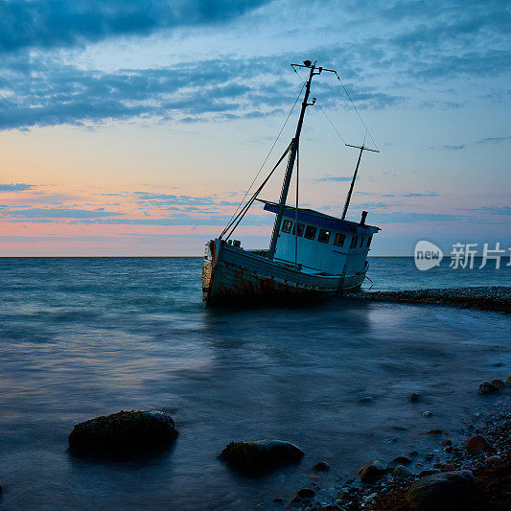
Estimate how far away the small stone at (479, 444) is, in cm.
589.8
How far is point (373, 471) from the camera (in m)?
5.340
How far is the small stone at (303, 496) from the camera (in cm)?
497.3
